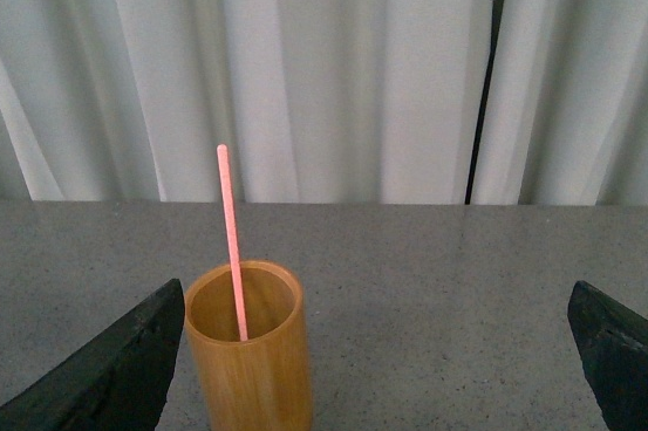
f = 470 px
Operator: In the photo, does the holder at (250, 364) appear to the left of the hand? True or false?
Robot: True.
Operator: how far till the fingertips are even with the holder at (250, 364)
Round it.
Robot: Approx. 12 centimeters.
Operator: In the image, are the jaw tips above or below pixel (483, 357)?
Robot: Above.
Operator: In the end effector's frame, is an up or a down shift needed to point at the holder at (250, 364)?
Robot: Down.
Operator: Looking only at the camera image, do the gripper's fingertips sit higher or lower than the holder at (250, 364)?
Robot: Higher.
